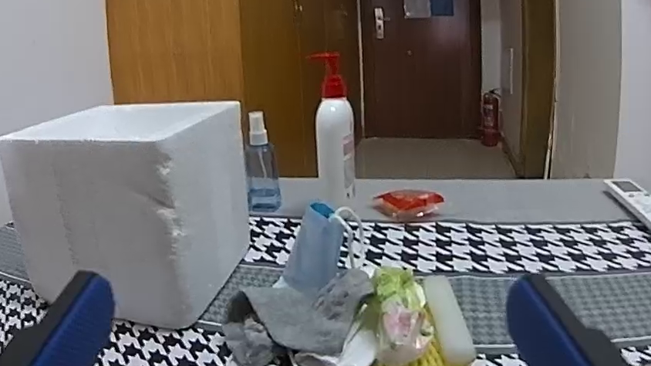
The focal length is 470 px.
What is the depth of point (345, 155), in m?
0.553
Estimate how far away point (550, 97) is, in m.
2.661
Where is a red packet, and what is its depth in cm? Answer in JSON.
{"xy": [409, 201], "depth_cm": 55.8}
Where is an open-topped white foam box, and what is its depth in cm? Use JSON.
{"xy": [132, 209], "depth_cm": 33.4}
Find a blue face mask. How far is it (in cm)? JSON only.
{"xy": [317, 252], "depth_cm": 38.7}
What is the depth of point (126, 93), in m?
1.805
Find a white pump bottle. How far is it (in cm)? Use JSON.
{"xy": [336, 140], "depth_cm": 54.6}
